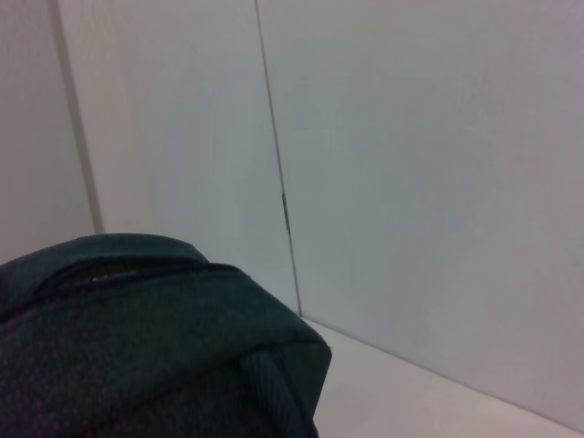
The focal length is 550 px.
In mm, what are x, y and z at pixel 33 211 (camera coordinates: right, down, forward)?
(-525, -19, 1106)

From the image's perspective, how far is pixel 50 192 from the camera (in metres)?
1.11

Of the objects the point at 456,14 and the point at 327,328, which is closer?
the point at 456,14

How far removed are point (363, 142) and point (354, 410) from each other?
210mm

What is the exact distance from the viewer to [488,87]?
34.9cm

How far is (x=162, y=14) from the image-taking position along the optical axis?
65.2 centimetres

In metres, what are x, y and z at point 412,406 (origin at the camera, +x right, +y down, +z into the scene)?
(0.088, 0.142, 0.427)

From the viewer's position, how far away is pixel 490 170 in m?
0.36

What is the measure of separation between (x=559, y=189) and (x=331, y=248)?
22.7 centimetres

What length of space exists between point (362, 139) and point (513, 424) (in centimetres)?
23.7

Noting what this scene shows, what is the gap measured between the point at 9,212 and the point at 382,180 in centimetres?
90.9

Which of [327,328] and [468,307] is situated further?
[327,328]

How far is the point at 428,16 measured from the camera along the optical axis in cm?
36.8

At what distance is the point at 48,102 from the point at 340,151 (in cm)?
80.4

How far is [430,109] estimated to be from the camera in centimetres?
38.7

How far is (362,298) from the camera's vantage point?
1.649ft

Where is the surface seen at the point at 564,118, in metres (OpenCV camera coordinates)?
(0.152, -0.059, 0.318)

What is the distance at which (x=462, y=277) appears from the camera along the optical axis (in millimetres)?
408

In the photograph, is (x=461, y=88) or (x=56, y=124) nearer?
(x=461, y=88)

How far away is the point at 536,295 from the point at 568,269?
0.103 ft

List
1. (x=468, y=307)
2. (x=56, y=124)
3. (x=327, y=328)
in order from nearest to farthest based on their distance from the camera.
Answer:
(x=468, y=307)
(x=327, y=328)
(x=56, y=124)

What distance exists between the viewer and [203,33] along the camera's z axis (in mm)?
591

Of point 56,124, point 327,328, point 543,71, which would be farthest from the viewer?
point 56,124
